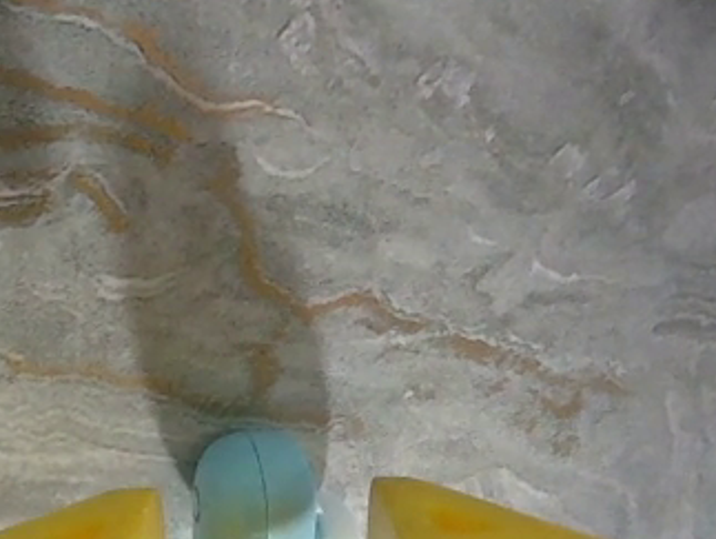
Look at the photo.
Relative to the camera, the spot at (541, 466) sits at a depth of 137mm.
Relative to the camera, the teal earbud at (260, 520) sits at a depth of 98mm.
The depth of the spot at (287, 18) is 89mm.
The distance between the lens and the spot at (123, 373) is 98mm.
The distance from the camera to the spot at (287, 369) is 108mm.
